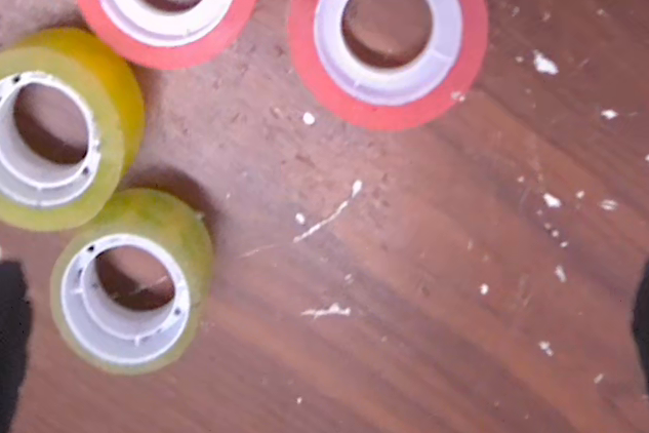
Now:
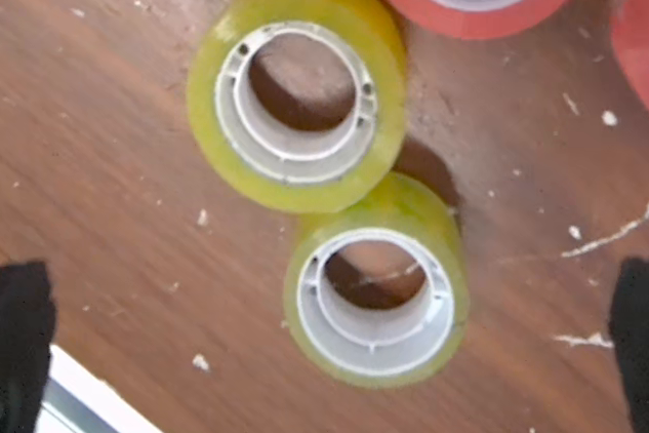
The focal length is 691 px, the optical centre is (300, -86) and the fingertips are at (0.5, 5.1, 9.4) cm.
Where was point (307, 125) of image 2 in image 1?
[69, 159]
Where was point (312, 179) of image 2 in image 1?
[61, 200]
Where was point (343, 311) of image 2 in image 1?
[117, 314]
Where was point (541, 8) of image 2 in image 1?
[225, 36]
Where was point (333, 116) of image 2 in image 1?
[84, 147]
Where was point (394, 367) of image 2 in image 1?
[152, 353]
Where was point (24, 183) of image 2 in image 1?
out of view
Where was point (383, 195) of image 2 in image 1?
[127, 206]
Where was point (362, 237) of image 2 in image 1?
[109, 244]
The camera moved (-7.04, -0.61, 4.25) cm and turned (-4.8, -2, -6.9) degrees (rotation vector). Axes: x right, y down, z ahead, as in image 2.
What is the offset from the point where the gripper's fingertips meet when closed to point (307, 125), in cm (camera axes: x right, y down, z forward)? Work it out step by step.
Match in image 1: (69, 159)
Lens distortion: small
Corrected for the turn = (69, 159) rotated by (4.8, 2, 6.9) degrees = (77, 67)
Disparity in x = 77 - 307 = -230 px
Pixels from centre = 77 - 300 = -223 px
Depth = (focal length × move right - pixels from centre × move ahead) / disparity = (691 × (-7.04) - (-223) × 4.25) / (-230) = (-4864.64 - (-947.75)) / (-230) = -3916.89 / (-230) = 17.0 cm
Right of the camera ≈ 0.2 cm
Down from the camera ≈ 4.8 cm
From the fingertips = (right, down, depth) - fingertips = (0.2, 4.8, 17.0) - (0.5, 5.1, 9.4) = (-0.3, -0.3, 7.6) cm
Would the fingertips close on that exact spot? no
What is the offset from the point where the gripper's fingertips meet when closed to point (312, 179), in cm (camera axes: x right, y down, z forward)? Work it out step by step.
Match in image 1: (61, 200)
Lens distortion: small
Corrected for the turn = (61, 200) rotated by (4.8, 2, 6.9) degrees = (66, 104)
Disparity in x = 66 - 312 = -246 px
Pixels from centre = 66 - 300 = -234 px
Depth = (focal length × move right - pixels from centre × move ahead) / disparity = (691 × (-7.04) - (-234) × 4.25) / (-246) = (-4864.64 - (-994.5)) / (-246) = -3870.14 / (-246) = 15.7 cm
Right of the camera ≈ 0.3 cm
Down from the camera ≈ 5.6 cm
From the fingertips = (right, down, depth) - fingertips = (0.3, 5.6, 15.7) - (0.5, 5.1, 9.4) = (-0.2, 0.5, 6.3) cm
Would the fingertips close on that exact spot? no
